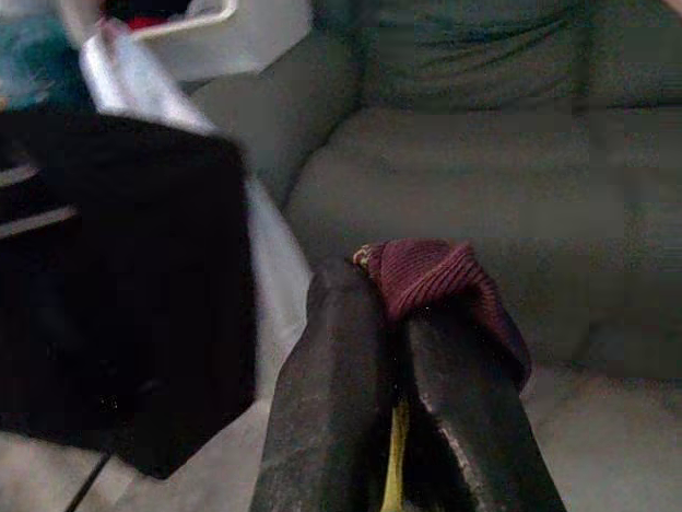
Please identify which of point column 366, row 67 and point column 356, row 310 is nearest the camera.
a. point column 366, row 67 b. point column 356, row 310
b.
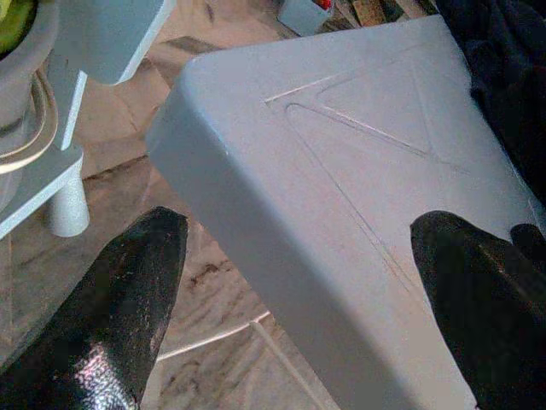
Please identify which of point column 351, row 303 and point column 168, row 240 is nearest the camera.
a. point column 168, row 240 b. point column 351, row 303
a.
